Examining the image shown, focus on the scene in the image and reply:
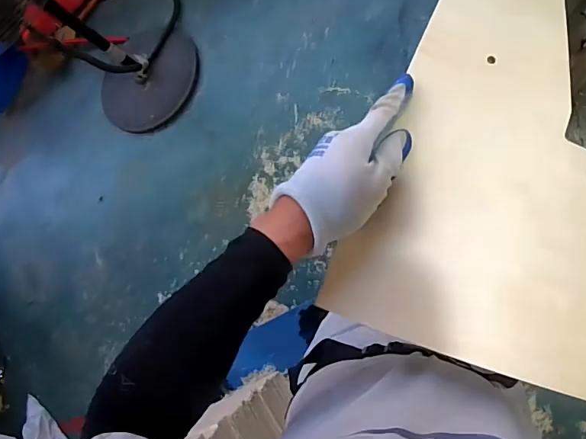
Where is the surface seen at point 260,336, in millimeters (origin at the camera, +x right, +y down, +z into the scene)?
(-115, 371, 1478)

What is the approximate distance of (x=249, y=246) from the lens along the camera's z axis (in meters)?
0.36

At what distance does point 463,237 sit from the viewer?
0.37 m

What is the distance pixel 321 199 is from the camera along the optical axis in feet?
1.17

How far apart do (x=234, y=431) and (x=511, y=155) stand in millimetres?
798

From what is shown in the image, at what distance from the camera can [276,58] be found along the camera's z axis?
1.52 metres

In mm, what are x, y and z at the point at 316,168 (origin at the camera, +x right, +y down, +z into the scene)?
(18, -40, 369)

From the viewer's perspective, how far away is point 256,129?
4.973ft

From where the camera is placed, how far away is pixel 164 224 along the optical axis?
161.3cm

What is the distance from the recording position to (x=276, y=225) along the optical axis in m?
0.36

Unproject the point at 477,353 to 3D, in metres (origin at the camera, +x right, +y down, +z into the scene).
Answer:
(0.152, 0.115, 0.360)

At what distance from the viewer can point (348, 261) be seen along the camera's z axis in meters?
0.40

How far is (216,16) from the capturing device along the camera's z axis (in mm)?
1579
